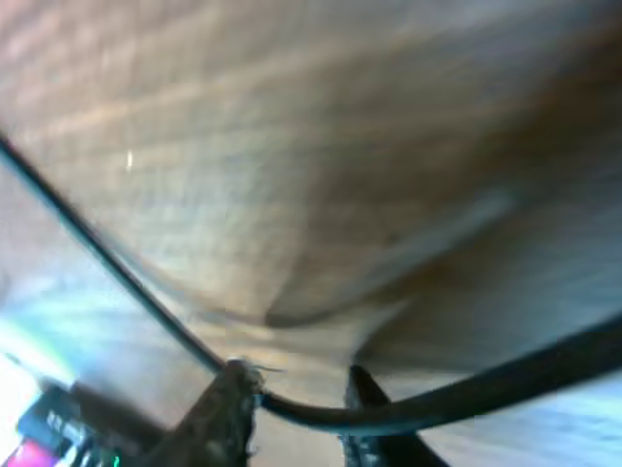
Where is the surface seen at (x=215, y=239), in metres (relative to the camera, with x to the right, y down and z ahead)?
(-0.021, 0.001, 0.091)

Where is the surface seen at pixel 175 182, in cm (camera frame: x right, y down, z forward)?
(-2.7, -1.0, 8.3)

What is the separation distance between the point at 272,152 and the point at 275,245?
23 mm

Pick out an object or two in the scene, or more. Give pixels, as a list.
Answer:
- cable (476, 383)

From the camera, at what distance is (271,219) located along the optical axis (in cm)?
7.6

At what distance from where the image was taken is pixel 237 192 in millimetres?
75

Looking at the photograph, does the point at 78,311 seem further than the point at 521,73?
Yes

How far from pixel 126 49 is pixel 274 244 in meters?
0.041

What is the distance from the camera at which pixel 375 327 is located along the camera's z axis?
84 millimetres

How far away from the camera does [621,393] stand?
2.50 inches

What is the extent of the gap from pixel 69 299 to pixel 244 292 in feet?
0.448

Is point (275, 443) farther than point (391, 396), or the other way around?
point (275, 443)

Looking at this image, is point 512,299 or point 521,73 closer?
point 521,73

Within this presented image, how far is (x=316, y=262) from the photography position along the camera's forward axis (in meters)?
0.079

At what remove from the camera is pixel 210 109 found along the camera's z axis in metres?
0.064

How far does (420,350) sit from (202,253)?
2.06 inches

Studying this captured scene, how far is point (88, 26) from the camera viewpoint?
0.210ft

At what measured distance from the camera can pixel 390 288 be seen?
2.87 inches
